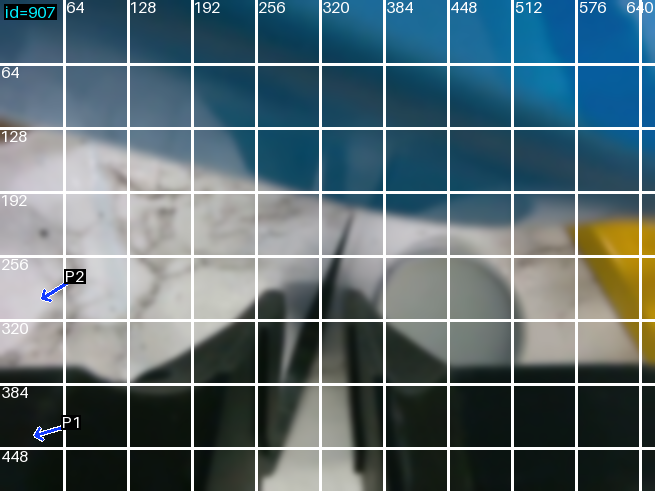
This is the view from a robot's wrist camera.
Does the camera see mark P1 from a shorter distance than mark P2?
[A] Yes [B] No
A
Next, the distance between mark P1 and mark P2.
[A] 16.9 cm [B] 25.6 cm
A
